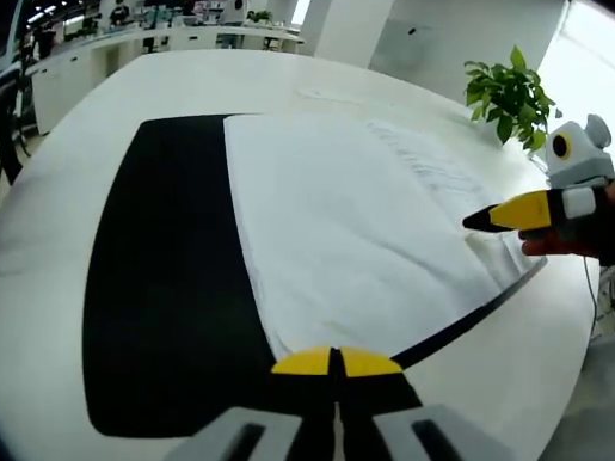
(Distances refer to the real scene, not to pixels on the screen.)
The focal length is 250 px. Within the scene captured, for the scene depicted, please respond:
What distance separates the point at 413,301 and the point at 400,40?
3.64m

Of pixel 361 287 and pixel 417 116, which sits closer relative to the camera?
pixel 361 287

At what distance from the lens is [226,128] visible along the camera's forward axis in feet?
0.87

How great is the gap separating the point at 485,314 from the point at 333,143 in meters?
0.23

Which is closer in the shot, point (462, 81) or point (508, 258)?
point (508, 258)

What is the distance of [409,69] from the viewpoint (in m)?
2.54

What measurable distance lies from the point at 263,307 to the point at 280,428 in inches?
3.33

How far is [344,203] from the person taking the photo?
20.4cm

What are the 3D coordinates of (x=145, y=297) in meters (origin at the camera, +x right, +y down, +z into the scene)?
(-0.094, 0.038, 0.119)

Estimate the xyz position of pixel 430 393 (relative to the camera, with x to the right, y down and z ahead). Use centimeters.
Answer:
(6.9, 9.6, 11.2)

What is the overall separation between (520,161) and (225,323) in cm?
101.1

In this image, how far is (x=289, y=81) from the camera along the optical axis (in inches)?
18.55

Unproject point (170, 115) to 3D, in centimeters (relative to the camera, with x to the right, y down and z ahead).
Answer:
(-18.5, -15.0, 27.1)

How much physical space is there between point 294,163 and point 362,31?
297.8 cm

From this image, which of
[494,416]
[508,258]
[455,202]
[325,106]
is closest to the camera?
[494,416]

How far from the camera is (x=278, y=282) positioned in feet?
0.47

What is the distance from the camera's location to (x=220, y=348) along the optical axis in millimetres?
113

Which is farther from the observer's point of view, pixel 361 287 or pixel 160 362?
pixel 361 287

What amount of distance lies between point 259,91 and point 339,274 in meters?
0.37

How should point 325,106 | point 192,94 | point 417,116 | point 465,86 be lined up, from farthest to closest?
1. point 465,86
2. point 417,116
3. point 325,106
4. point 192,94

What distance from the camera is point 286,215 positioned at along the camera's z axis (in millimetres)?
183

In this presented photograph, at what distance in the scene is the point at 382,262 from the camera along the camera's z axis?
0.551 ft

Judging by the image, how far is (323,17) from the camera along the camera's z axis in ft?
6.43
